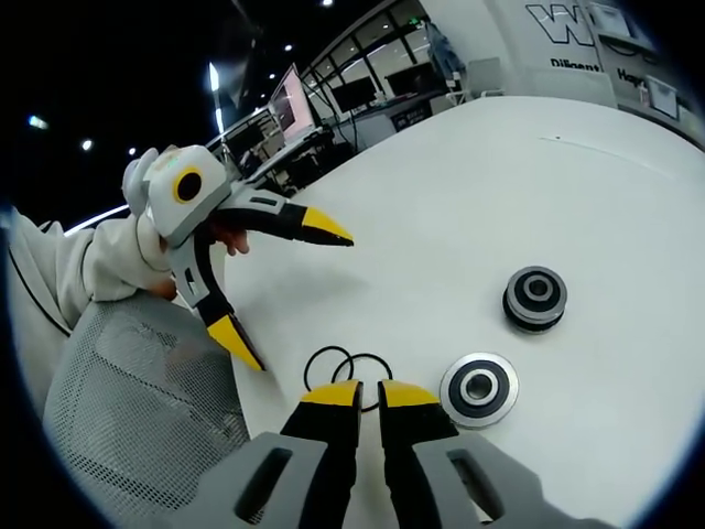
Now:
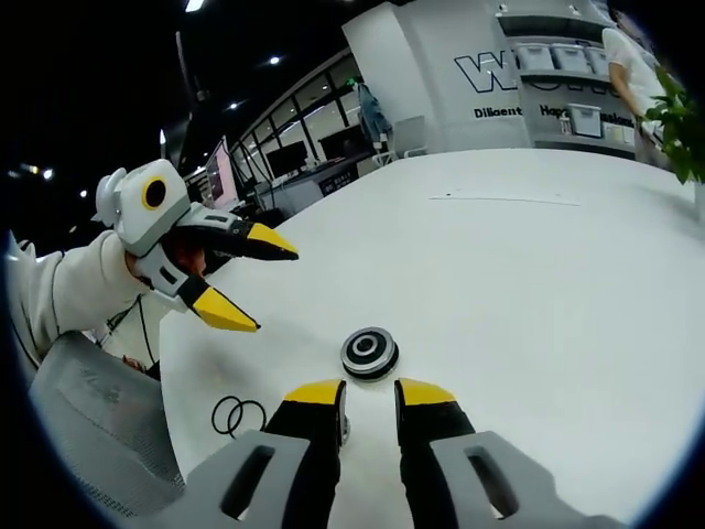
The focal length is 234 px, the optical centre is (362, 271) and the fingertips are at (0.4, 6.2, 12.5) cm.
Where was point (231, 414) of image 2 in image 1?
[338, 370]
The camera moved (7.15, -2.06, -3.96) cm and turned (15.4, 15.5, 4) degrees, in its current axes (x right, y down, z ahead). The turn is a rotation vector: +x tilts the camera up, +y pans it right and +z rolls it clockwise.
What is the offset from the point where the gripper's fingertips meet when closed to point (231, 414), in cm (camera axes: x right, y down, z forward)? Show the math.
Same point in image 1: (338, 370)
Lens distortion: too large to triangulate
Estimated depth ≈ 16.3 cm
Right of the camera ≈ -12.3 cm
Down from the camera ≈ 13.5 cm
Offset = (right, down, depth) - fingertips = (-12.3, 13.5, 16.3) - (0.4, 6.2, 12.5) = (-12.7, 7.3, 3.8) cm
Between the fingers? no
